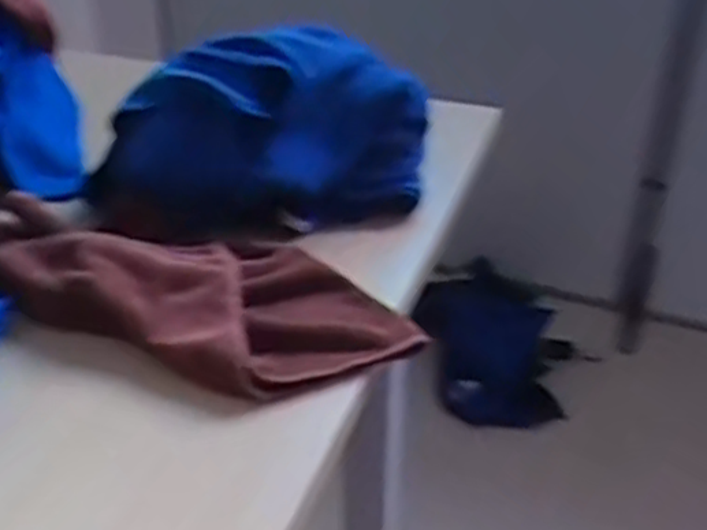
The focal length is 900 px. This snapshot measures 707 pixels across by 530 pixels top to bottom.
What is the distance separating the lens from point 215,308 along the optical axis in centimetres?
63.3

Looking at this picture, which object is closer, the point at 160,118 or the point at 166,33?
the point at 160,118

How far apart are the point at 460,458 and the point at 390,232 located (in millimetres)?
829

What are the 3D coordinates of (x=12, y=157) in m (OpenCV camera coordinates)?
(-0.322, -0.101, 0.847)

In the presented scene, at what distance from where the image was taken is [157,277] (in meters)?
0.654

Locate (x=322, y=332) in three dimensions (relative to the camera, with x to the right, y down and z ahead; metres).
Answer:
(-0.023, 0.049, 0.654)

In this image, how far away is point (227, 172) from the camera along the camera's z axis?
2.561 ft

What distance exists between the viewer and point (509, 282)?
7.620ft

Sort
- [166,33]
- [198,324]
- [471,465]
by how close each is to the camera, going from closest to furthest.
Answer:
1. [198,324]
2. [471,465]
3. [166,33]

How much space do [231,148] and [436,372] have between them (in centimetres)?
112.1

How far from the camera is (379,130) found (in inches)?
31.40

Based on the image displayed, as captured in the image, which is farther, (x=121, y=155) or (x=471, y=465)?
(x=471, y=465)

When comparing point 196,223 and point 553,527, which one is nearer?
point 196,223

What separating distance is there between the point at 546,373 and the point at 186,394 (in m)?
1.446

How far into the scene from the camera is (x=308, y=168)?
0.759 metres

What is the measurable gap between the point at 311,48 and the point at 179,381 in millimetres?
326

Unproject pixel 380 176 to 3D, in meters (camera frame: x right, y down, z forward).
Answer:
(0.024, -0.078, 0.799)

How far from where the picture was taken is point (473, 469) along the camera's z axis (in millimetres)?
1527

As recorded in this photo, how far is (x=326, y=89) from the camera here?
0.771 meters

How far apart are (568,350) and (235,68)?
1455 millimetres

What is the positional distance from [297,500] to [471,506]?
0.885m

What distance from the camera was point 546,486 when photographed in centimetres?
164.9

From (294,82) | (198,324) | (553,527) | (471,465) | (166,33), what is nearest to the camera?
(198,324)
